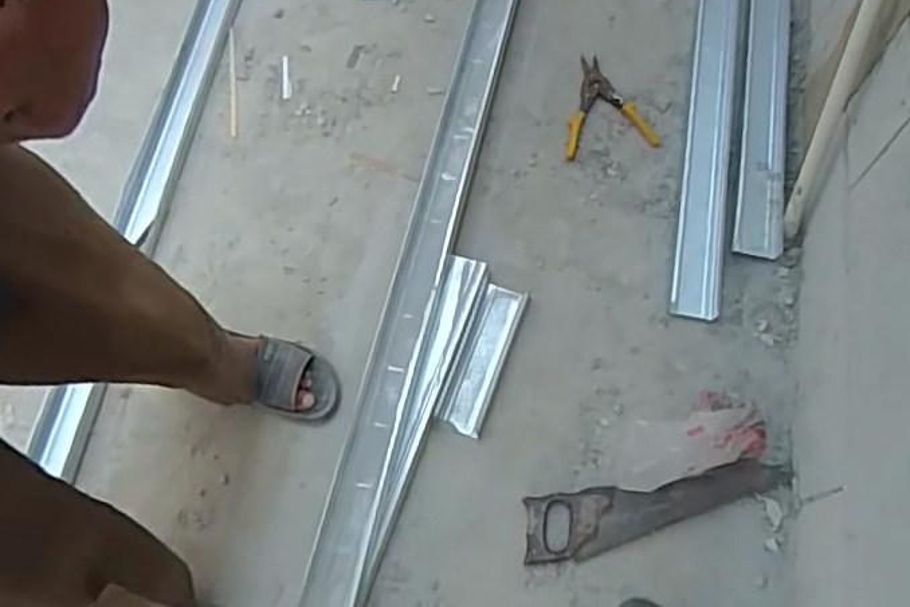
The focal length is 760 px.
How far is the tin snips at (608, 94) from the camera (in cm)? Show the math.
Opposite edges: (580, 56), (660, 145)
True span ≈ 22.6 cm
Span in the image = sqrt((660 - 580)^2 + (145 - 56)^2) = 120 px
Distance from the camera = focal length * true span / span in the image = 760 * 22.6 / 120 = 143.1 cm
